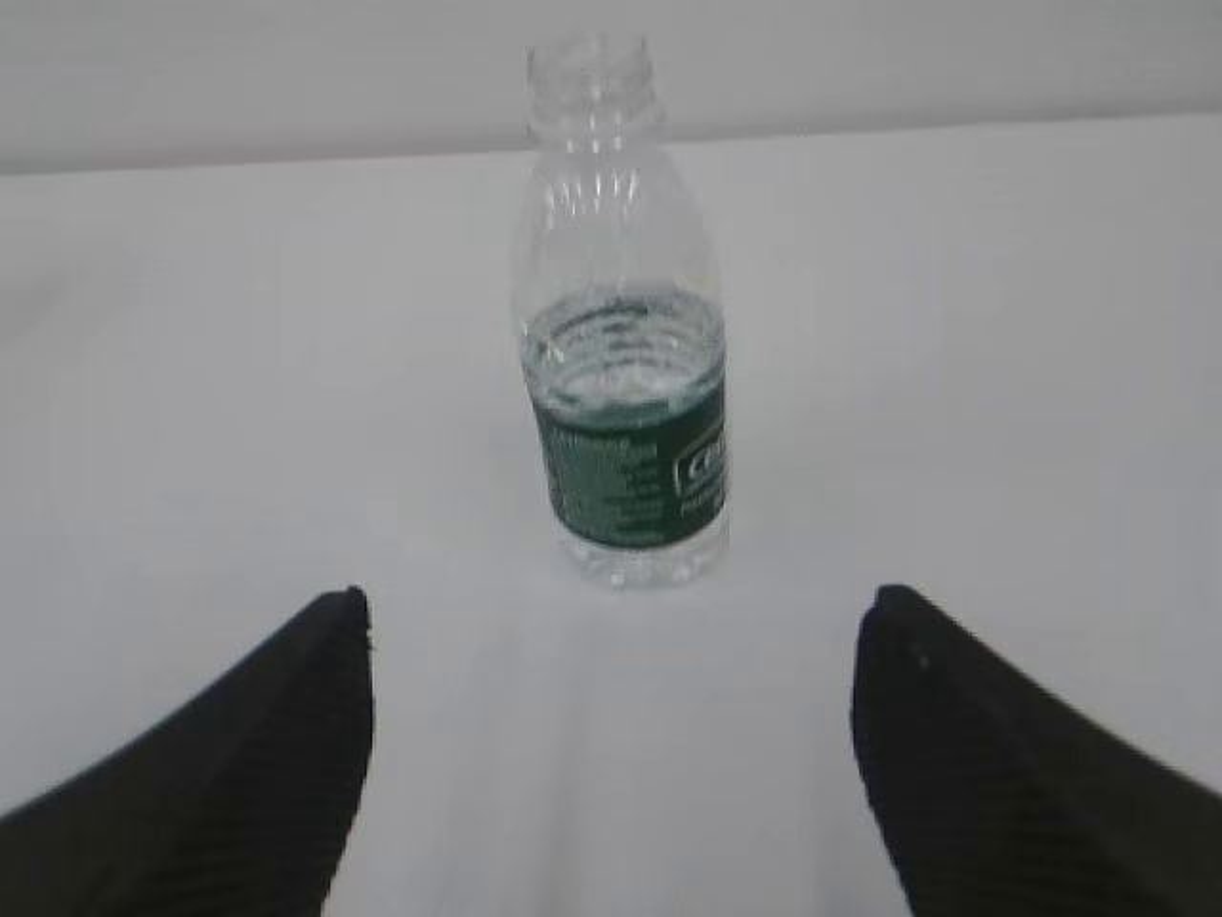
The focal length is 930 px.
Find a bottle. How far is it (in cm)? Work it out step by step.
Pixel: (617, 306)
Edges: (516, 322), (719, 299)
Size in the image = √((719 - 516)² + (322 - 299)²) = 204 px
Actual size ≈ 5.7 cm
Distance = focal length × actual size / size in the image = 930 × 5.7 / 204 = 26.0 cm
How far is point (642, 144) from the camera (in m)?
0.237
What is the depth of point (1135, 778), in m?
0.075
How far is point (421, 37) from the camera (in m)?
0.538
